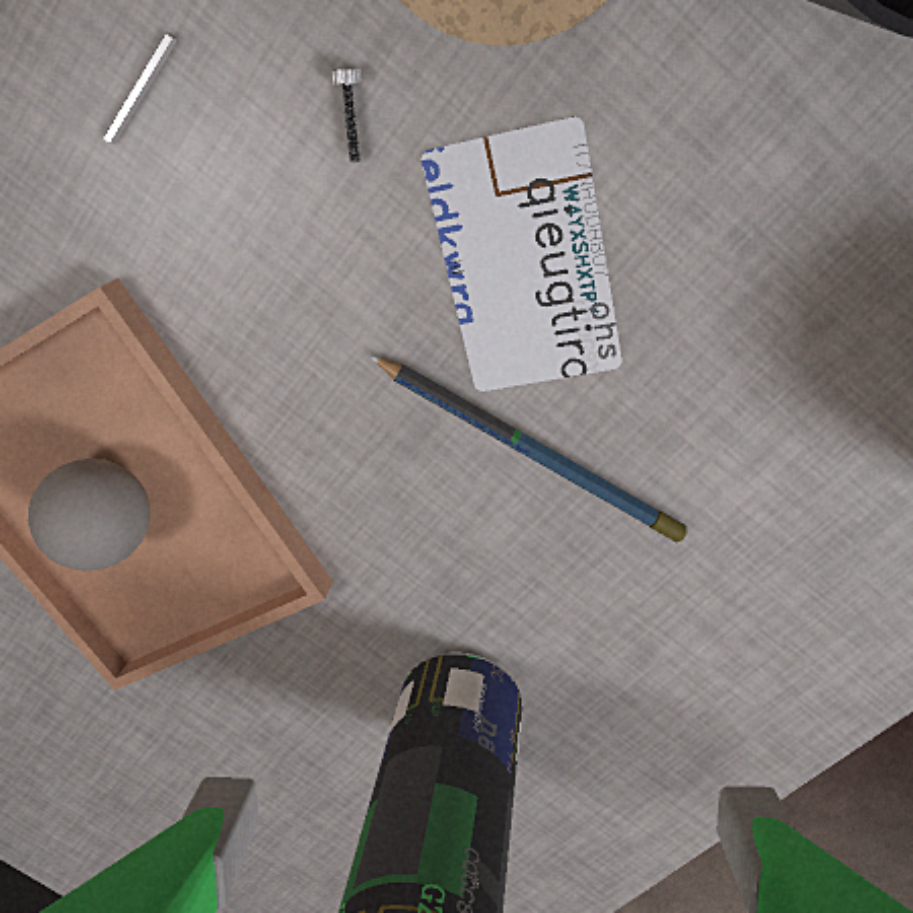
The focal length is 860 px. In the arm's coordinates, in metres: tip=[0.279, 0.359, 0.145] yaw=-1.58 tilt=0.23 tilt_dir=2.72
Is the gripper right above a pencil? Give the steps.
Pencil: at (534, 449)
Going straight down, the gripper lands at: (545, 350)
Offset right in the image ≈ -0.003 m
Offset up in the image ≈ -0.036 m
Image right, in the arm's axes = (cos(yaw), sin(yaw)) = (cos(-1.58), sin(-1.58)) = (-0.009, -1.000)
Image up, in the arm's axes = (-sin(yaw), cos(yaw)) = (1.000, -0.009)
Move = offset right × image right + offset up × image up = -0.003 × (-0.009, -1.000) + (-0.036) × (1.000, -0.009) = (-0.036, 0.003) m
New position = tip + move = (0.279, 0.359) + (-0.036, 0.003) = (0.243, 0.362) m
Distance to move = √((-0.036)² + 0.003²) = 0.036 m
Lined up (within 0.02 m)? 0.036 ≥ 0.02, so no
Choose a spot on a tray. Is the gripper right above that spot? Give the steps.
Tray: at (145, 427)
Going straight down, the gripper lands at: (545, 350)
Offset right in the image ≈ -0.155 m
Offset up in the image ≈ -0.037 m
Image right, in the arm's axes = (cos(yaw), sin(yaw)) = (cos(-1.58), sin(-1.58)) = (-0.009, -1.000)
Image up, in the arm's axes = (-sin(yaw), cos(yaw)) = (1.000, -0.009)
Move = offset right × image right + offset up × image up = -0.155 × (-0.009, -1.000) + (-0.037) × (1.000, -0.009) = (-0.036, 0.155) m
New position = tip + move = (0.279, 0.359) + (-0.036, 0.155) = (0.243, 0.514) m
Distance to move = √((-0.036)² + 0.155²) = 0.159 m
Lined up (within 0.02 m)? 0.159 ≥ 0.02, so no
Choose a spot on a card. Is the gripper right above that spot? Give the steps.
Card: at (524, 254)
Going straight down, the gripper lands at: (545, 350)
Offset right in the image ≈ -0.008 m
Offset up in the image ≈ 0.034 m
Image right, in the arm's axes = (cos(yaw), sin(yaw)) = (cos(-1.58), sin(-1.58)) = (-0.009, -1.000)
Image up, in the arm's axes = (-sin(yaw), cos(yaw)) = (1.000, -0.009)
Move = offset right × image right + offset up × image up = -0.008 × (-0.009, -1.000) + 0.034 × (1.000, -0.009) = (0.034, 0.008) m
New position = tip + move = (0.279, 0.359) + (0.034, 0.008) = (0.313, 0.367) m
Distance to move = √(0.034² + 0.008²) = 0.035 m
Lined up (within 0.02 m)? 0.035 ≥ 0.02, so no
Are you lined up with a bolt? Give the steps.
Bolt: at (349, 106)
Going straight down, the gripper lands at: (545, 350)
Offset right in the image ≈ -0.065 m
Offset up in the image ≈ 0.080 m
Image right, in the arm's axes = (cos(yaw), sin(yaw)) = (cos(-1.58), sin(-1.58)) = (-0.009, -1.000)
Image up, in the arm's axes = (-sin(yaw), cos(yaw)) = (1.000, -0.009)
Move = offset right × image right + offset up × image up = -0.065 × (-0.009, -1.000) + 0.080 × (1.000, -0.009) = (0.081, 0.064) m
New position = tip + move = (0.279, 0.359) + (0.081, 0.064) = (0.360, 0.423) m
Distance to move = √(0.081² + 0.064²) = 0.103 m
Lined up (within 0.02 m)? 0.103 ≥ 0.02, so no
